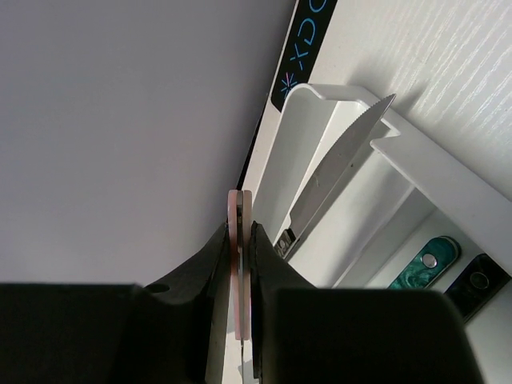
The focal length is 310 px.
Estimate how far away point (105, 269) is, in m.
0.322
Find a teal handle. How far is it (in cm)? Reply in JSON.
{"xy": [424, 260], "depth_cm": 14.0}
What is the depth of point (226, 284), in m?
0.096
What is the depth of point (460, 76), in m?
0.121
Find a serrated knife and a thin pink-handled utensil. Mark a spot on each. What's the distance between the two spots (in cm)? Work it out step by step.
Serrated knife: at (343, 152), depth ~ 17.5 cm
Thin pink-handled utensil: at (240, 210), depth ~ 12.9 cm
Offset across the image ~ 6.3 cm
Depth offset = 17.5 - 12.9 = 4.6 cm
Distance = sqrt(offset across the image**2 + depth offset**2) = sqrt(6.3**2 + 4.6**2) = 7.8 cm
